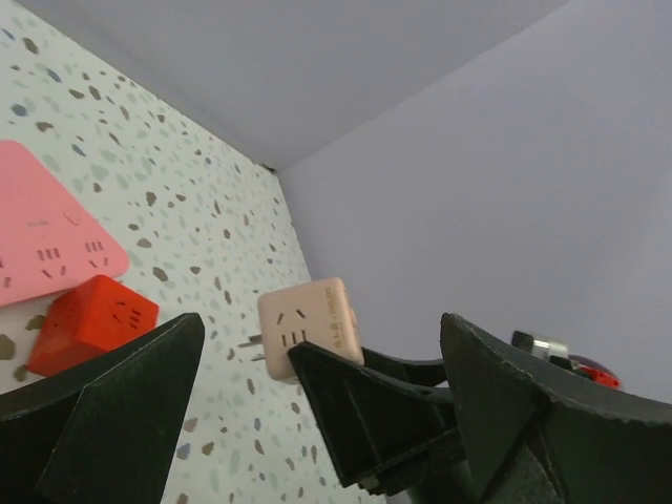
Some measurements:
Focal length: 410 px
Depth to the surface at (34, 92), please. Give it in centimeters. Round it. 40 cm
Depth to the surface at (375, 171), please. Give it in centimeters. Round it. 86 cm
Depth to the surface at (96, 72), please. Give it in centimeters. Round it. 50 cm
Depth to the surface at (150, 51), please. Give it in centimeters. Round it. 57 cm
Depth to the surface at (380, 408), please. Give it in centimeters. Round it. 23 cm
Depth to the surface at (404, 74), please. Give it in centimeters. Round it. 78 cm
